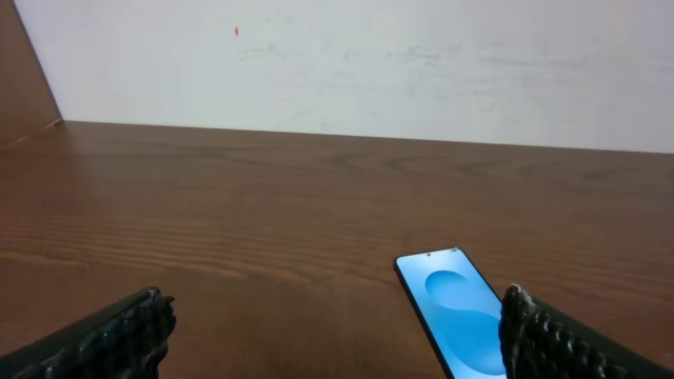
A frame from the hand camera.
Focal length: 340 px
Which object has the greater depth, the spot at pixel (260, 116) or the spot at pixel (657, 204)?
the spot at pixel (260, 116)
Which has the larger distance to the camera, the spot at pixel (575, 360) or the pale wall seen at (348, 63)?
the pale wall seen at (348, 63)
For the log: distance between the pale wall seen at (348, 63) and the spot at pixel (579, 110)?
396 millimetres
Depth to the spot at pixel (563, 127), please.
586 millimetres
